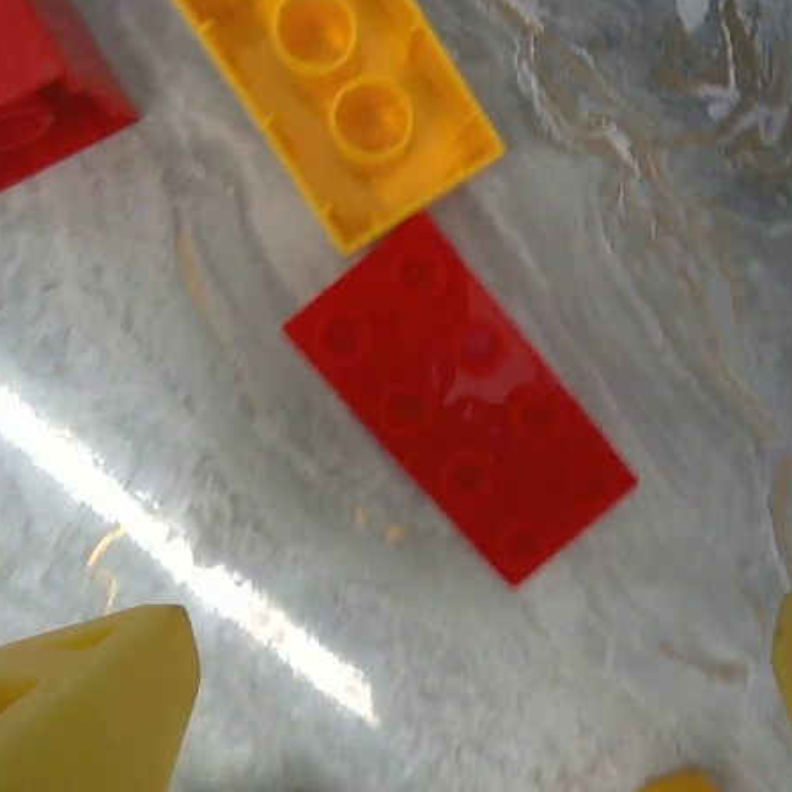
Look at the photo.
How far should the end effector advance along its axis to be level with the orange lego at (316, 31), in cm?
5.6 cm forward.
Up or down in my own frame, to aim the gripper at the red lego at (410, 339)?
The gripper should go up.
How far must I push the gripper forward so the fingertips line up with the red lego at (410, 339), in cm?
3.9 cm or so.
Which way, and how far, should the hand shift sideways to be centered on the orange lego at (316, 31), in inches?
Estimate: 1.1 in left.
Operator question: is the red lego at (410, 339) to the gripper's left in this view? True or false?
true
